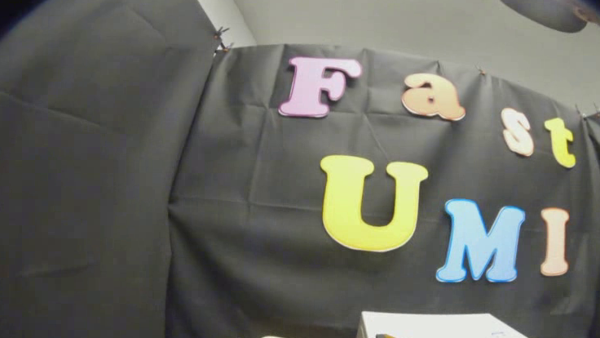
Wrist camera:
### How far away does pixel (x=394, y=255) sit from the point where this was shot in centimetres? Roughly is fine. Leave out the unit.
75

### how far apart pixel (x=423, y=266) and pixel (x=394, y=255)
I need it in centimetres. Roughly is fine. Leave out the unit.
11

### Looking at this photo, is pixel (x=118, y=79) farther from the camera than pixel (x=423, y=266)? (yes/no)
no

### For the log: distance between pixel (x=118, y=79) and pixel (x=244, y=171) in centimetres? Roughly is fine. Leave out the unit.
57

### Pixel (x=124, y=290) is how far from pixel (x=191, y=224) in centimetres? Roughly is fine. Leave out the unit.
34

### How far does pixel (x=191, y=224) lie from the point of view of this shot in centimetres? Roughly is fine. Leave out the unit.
81

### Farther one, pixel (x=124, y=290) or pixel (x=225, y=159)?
pixel (x=225, y=159)

